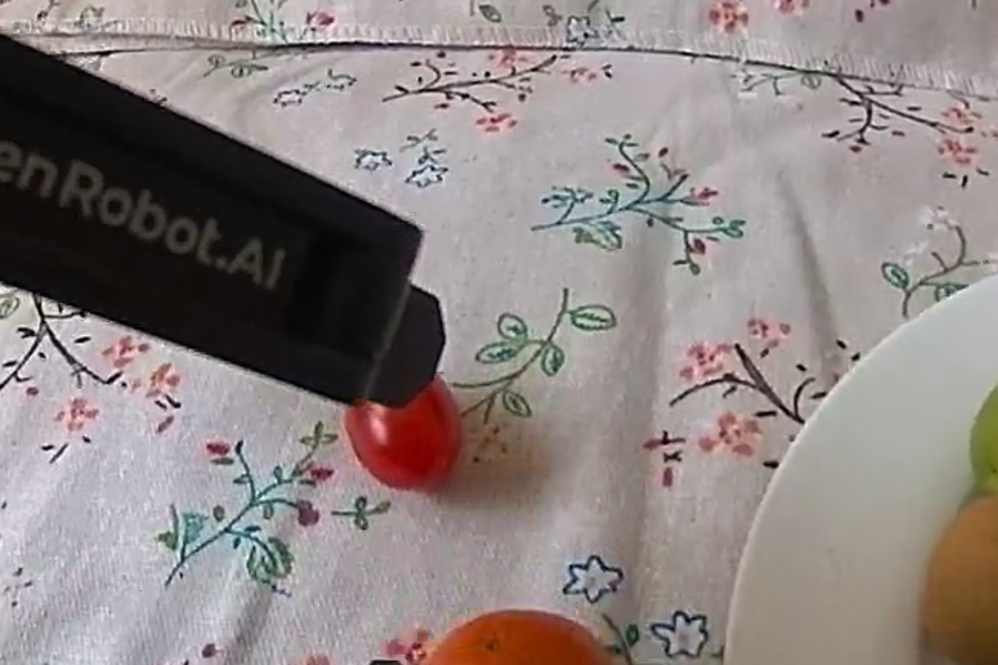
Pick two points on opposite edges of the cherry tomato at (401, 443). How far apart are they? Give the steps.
Actual span ≈ 2.0 cm
Edges: (357, 458), (460, 424)
Span in pixels = sqrt((460 - 357)^2 + (458 - 424)^2) = 108 px
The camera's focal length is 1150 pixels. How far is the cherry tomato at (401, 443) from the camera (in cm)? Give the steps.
Distance from the camera = focal length * actual span / span in pixels = 1150 * 2.0 / 108 = 21.3 cm
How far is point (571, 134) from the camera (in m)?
0.29
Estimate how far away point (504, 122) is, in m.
0.30
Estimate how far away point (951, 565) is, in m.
0.16
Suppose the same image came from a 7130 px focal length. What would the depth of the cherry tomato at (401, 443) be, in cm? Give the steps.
Distance from the camera = focal length * actual span / span in pixels = 7130 * 2.0 / 108 = 132.0 cm
